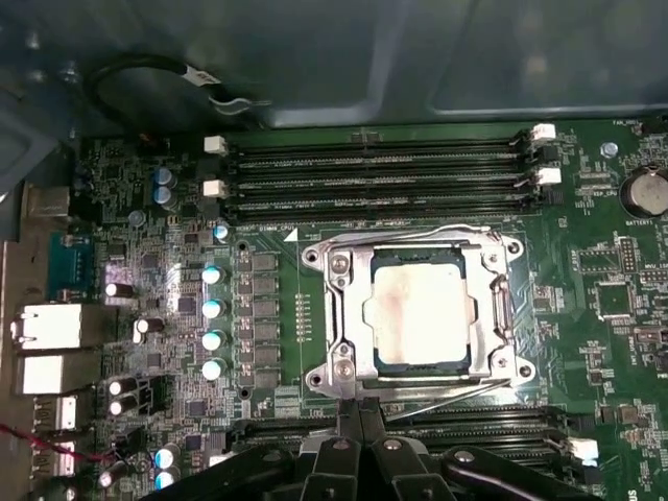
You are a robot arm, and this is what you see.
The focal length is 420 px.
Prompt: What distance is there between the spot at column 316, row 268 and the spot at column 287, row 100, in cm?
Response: 7.7 cm

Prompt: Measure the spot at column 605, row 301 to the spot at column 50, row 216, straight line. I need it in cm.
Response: 24.9 cm

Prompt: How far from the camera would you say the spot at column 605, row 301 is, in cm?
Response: 19.1 cm

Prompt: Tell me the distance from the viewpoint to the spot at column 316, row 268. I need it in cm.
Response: 19.2 cm

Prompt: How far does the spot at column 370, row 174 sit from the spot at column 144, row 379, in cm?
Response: 13.5 cm

